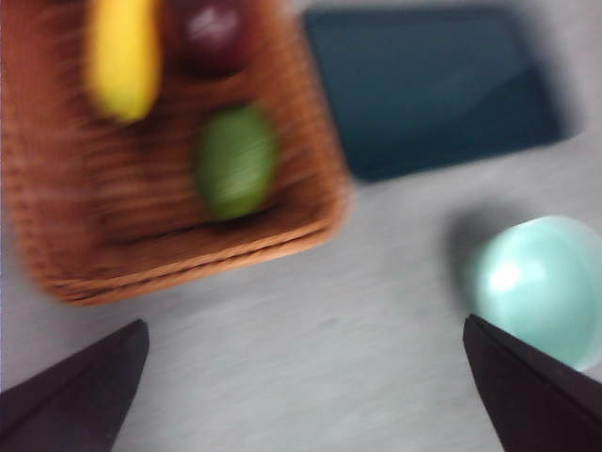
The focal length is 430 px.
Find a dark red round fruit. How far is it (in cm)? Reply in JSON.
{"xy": [208, 32], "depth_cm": 27.7}
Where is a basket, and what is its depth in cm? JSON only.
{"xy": [111, 223], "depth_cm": 29.3}
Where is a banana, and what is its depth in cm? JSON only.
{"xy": [124, 58], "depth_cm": 27.8}
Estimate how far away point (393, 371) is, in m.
0.341
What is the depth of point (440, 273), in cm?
36.7
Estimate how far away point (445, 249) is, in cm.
37.2
